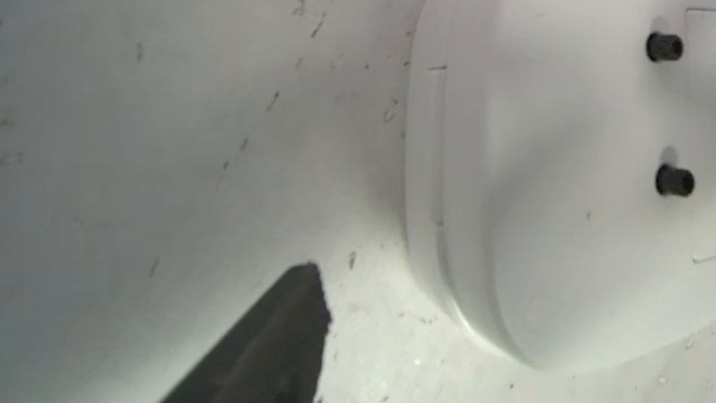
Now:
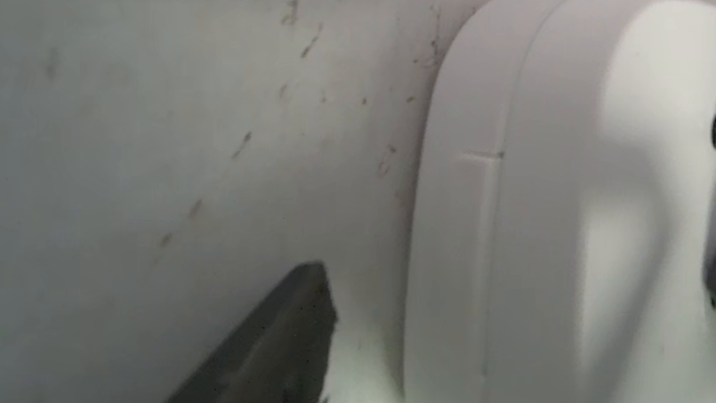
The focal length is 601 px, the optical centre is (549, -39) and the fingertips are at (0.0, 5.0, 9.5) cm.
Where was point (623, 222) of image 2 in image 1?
[529, 113]
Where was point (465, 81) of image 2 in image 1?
[426, 30]
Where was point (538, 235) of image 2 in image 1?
[463, 124]
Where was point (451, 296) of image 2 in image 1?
[424, 183]
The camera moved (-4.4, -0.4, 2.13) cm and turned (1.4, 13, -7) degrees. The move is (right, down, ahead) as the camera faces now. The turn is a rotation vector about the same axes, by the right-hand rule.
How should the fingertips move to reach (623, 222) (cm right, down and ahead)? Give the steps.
Match in image 1: (529, 113)
Lens distortion: small
Without the rotation = (529, 113) rotated by (-1.4, -13, 7) degrees = (368, 123)
Disparity in x = 368 - 623 = -255 px
Pixels from centre = 368 - 549 = -181 px
Depth = (focal length · move right - pixels from centre · move ahead) / disparity = (601 · (-4.4) - (-181) · 2.13) / (-255) = (-2644.4 - (-385.53)) / (-255) = -2258.87 / (-255) = 8.9 cm
Right of the camera ≈ 1.1 cm
Down from the camera ≈ 3.6 cm
From the fingertips = (right, down, depth) - fingertips = (1.1, 3.6, 8.9) - (0.0, 5.0, 9.5) = (1.1, -1.4, -0.6) cm
Between the fingers? maybe
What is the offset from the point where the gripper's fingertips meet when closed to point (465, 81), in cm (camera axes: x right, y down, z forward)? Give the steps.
Match in image 1: (426, 30)
Lens distortion: small
Without the rotation = (426, 30) rotated by (-1.4, -13, 7) degrees = (265, 25)
Disparity in x = 265 - 465 = -200 px
Pixels from centre = 265 - 549 = -284 px
Depth = (focal length · move right - pixels from centre · move ahead) / disparity = (601 · (-4.4) - (-284) · 2.13) / (-200) = (-2644.4 - (-604.92)) / (-200) = -2039.48 / (-200) = 10.2 cm
Right of the camera = (x - centre x) · depth / focal length = (465 - 549) · 10.2 / 601 = -1.4 cm
Down from the camera = (y - centre y) · depth / focal length = (81 - (-39)) · 10.2 / 601 = 2.0 cm
From the fingertips = (right, down, depth) - fingertips = (-1.4, 2.0, 10.2) - (0.0, 5.0, 9.5) = (-1.4, -3.0, 0.7) cm
Between the fingers? no
